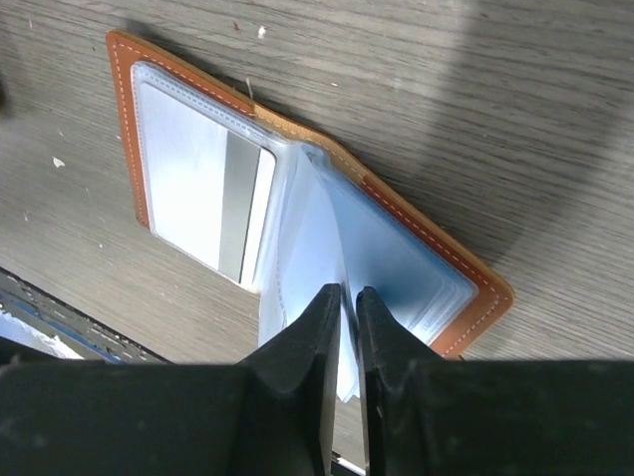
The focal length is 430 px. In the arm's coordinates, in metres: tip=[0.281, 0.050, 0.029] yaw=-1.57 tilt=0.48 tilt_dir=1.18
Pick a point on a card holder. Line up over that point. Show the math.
Card holder: at (437, 250)
Going straight down, the gripper lands at: (372, 255)
Offset right in the picture ≈ 0.028 m
Offset up in the picture ≈ 0.027 m
Picture right, in the arm's axes = (cos(yaw), sin(yaw)) = (cos(-1.57), sin(-1.57)) = (0.001, -1.000)
Picture up, in the arm's axes = (-sin(yaw), cos(yaw)) = (1.000, 0.001)
Move = offset right × picture right + offset up × picture up = 0.028 × (0.001, -1.000) + 0.027 × (1.000, 0.001) = (0.027, -0.028) m
Goal = tip + move = (0.281, 0.050) + (0.027, -0.028) = (0.308, 0.022) m
Distance to move = √(0.027² + (-0.028)²) = 0.039 m
Lined up to begin with (within 0.02 m)? 0.039 ≥ 0.02, so no
